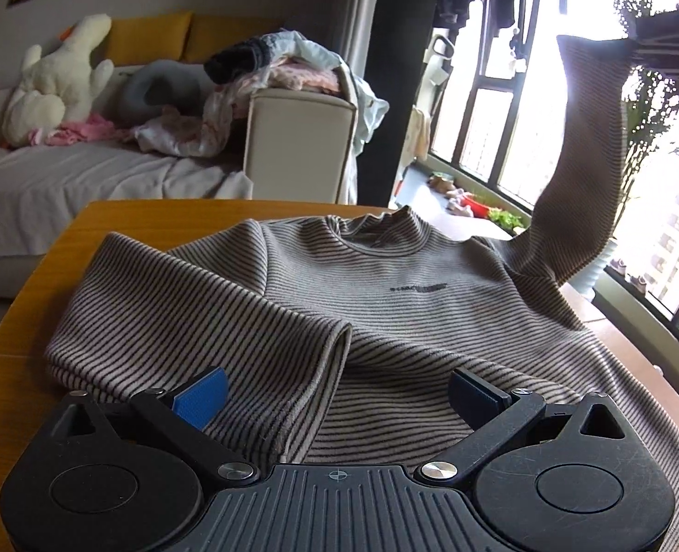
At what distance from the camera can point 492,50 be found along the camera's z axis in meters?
2.53

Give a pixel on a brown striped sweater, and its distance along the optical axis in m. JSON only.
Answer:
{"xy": [382, 300], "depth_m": 0.242}

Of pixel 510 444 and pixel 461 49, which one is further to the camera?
pixel 461 49

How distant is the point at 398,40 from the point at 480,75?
231.8cm

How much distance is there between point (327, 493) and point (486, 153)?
10.953ft

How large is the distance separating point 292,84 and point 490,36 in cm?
295.1

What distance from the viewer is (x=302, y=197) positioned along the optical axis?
79.5cm

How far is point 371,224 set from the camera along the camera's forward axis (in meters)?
0.33

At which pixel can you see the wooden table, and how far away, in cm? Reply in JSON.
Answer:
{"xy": [48, 277], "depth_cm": 20.5}

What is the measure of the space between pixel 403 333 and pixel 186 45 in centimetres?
148.0

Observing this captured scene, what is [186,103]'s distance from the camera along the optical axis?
3.366 ft

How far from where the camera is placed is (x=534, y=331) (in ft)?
0.73

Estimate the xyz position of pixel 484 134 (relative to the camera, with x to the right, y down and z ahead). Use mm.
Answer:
(1354, -1330, 2867)

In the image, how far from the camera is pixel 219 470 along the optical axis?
60mm

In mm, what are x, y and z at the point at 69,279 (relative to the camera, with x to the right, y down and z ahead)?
(-211, 1, 211)

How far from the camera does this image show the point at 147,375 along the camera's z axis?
0.446 ft

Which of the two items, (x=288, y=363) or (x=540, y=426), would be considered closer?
(x=540, y=426)

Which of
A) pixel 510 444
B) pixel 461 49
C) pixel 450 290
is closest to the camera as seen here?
pixel 510 444

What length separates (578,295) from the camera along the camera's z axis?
36.3 centimetres
